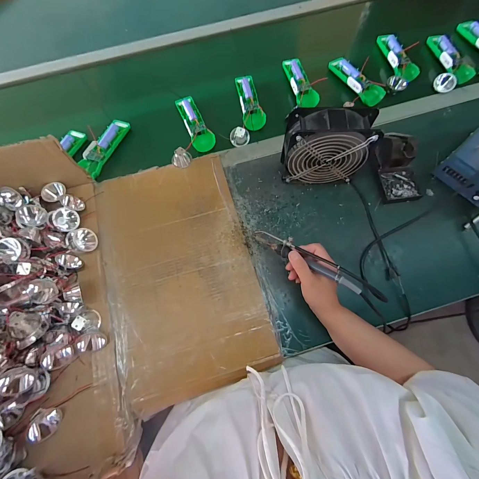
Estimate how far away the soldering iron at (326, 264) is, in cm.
40.1
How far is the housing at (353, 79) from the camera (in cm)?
59.9
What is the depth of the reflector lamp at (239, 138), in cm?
57.5
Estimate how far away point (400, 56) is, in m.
0.591
